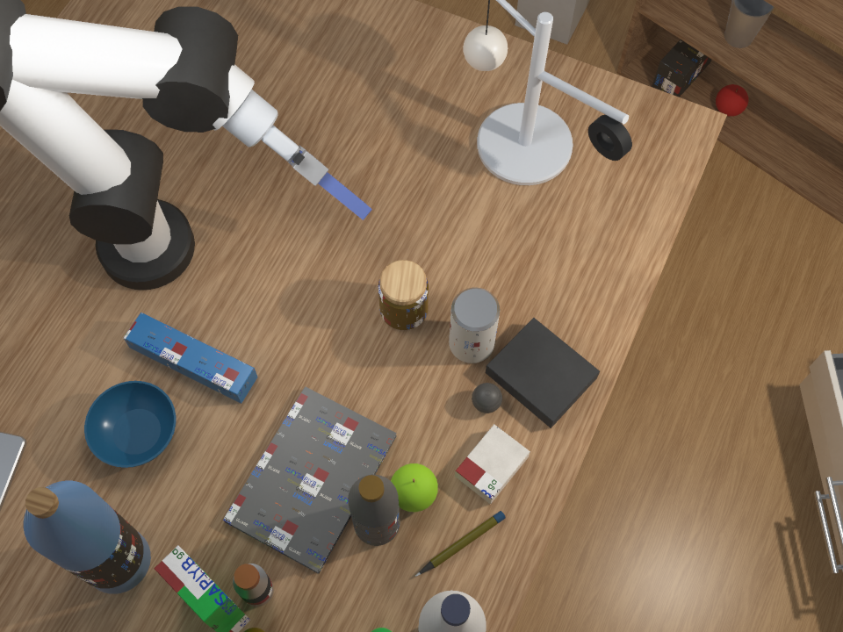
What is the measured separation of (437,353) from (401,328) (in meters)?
0.064

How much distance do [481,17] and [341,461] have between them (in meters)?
1.501

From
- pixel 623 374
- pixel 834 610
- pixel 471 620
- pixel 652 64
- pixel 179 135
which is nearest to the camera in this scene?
pixel 471 620

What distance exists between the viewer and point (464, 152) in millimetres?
1642

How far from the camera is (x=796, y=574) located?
6.530ft

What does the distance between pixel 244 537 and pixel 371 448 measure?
208 millimetres

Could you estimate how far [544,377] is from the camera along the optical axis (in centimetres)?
145.0

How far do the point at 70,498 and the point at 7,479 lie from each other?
329mm

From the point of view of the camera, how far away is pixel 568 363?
1.459 meters

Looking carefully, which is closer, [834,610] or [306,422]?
[306,422]

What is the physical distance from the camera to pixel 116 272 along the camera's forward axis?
1511 mm

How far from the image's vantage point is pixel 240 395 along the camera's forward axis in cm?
144.2

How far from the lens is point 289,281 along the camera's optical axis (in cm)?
154.5

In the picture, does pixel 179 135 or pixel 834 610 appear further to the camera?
pixel 834 610

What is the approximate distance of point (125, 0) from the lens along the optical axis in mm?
1769

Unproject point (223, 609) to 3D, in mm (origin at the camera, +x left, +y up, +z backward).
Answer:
(231, -342, -1201)

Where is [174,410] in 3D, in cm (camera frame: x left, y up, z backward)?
(34.0, -13.0, -141.7)
